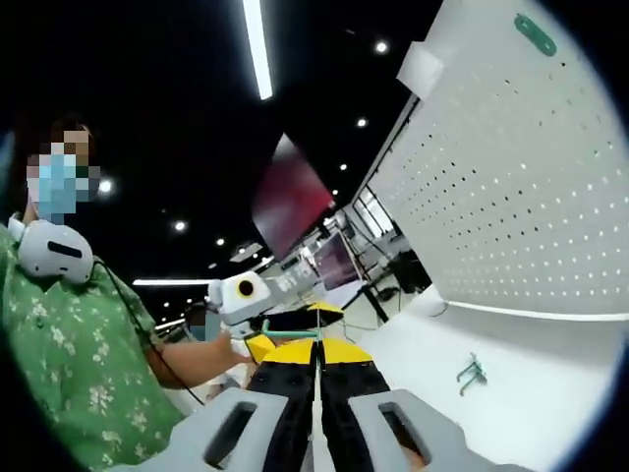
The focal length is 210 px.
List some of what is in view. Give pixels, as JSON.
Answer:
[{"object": "white table", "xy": [550, 393]}]

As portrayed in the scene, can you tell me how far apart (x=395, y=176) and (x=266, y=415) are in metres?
0.426

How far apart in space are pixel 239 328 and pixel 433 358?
0.349 metres

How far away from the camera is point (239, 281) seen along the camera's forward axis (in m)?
0.273

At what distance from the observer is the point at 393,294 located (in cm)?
310.5

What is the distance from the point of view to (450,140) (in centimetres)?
21.4

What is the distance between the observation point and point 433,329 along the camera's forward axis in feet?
1.303

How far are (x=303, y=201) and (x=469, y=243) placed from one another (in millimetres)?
622

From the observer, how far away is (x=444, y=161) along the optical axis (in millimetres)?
248

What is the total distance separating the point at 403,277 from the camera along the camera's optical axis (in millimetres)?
2607

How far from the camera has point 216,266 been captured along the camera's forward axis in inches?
208.29

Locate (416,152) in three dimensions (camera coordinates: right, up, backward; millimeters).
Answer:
(164, 150, -294)

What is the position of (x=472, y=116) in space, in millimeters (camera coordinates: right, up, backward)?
(181, 149, -158)

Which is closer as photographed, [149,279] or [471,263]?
[471,263]

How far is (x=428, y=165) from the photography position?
11.27 inches

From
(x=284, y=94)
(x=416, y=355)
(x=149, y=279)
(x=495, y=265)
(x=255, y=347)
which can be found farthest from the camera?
(x=149, y=279)

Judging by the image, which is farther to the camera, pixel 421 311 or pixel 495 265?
pixel 421 311

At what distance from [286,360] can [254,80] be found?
6.437 ft
